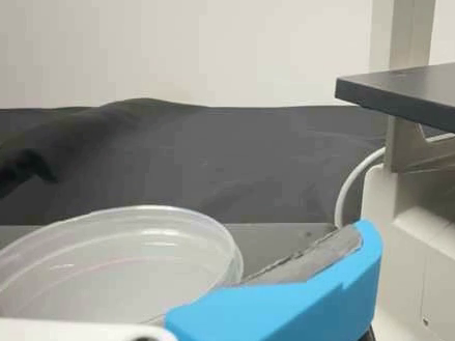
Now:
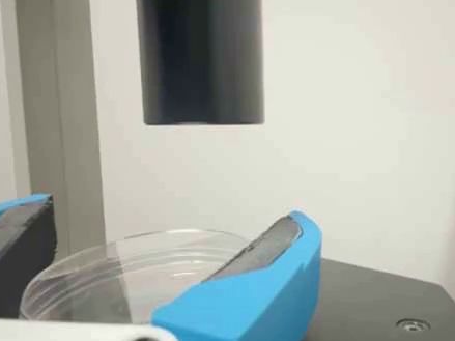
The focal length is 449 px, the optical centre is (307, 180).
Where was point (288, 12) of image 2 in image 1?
out of view
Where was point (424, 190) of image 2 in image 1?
out of view
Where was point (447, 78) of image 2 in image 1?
out of view
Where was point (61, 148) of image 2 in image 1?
[412, 13]
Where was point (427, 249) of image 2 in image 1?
out of view
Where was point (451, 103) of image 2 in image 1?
out of view
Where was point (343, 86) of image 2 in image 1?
out of view
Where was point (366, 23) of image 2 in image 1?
out of view
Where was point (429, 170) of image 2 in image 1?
out of view
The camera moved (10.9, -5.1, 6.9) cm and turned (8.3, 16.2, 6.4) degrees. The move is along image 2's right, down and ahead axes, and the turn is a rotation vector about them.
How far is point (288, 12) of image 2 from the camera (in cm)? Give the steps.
In image 1: out of view, so can't triangulate
Estimated depth ≈ 29.9 cm
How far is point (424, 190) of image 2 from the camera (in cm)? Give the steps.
In image 1: out of view, so can't triangulate
Estimated depth ≈ 28.1 cm
